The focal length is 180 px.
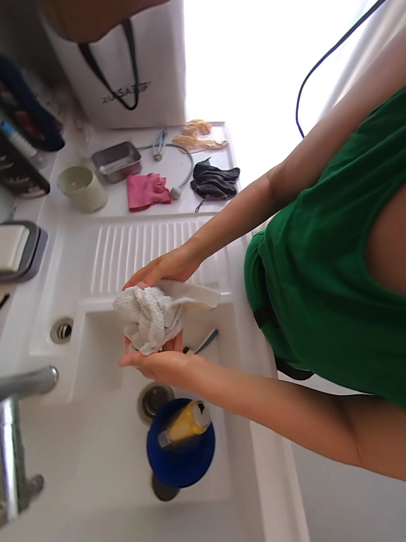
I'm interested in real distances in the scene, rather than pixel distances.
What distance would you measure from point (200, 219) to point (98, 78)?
0.434 meters

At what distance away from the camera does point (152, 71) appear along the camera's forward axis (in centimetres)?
67.1

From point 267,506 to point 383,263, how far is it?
65.3 cm

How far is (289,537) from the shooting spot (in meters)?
0.389

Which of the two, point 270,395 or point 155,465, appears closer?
point 270,395

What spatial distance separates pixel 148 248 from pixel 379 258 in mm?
517

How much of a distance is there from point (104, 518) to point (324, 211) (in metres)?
0.780

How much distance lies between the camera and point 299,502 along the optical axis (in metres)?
0.447

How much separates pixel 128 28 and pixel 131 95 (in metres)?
0.138

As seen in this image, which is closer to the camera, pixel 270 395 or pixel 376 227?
pixel 376 227

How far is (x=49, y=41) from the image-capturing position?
45.9cm

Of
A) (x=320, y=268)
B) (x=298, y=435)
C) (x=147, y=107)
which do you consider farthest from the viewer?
(x=147, y=107)

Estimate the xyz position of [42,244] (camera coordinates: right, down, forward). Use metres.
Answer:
(-0.404, -0.067, 0.455)

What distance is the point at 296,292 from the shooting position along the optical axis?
23.0 centimetres

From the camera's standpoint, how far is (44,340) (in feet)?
1.413

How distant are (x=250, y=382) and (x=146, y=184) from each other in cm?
57.2

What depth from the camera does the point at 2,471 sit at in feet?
0.782

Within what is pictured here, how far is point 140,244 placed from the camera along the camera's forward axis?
54.5cm

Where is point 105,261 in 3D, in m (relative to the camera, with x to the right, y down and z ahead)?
(-0.295, -0.028, 0.549)

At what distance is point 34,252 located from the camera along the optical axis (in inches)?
17.40

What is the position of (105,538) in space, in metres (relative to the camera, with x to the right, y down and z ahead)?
(-0.213, 0.583, 0.393)

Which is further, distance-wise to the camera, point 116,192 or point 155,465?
point 116,192

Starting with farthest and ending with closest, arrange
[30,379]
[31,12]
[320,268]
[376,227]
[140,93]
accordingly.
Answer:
[140,93] → [31,12] → [30,379] → [320,268] → [376,227]
